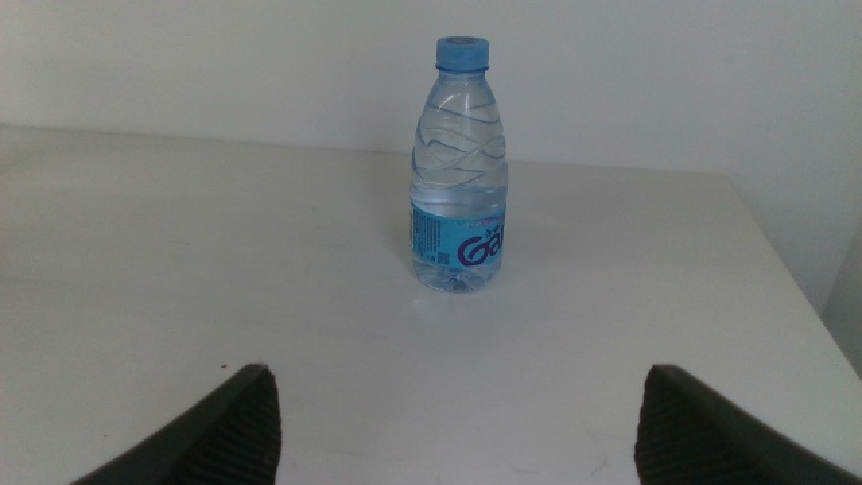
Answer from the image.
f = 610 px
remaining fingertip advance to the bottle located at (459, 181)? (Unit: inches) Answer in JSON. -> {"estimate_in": 10.6}
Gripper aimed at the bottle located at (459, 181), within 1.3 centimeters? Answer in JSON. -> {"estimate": false}
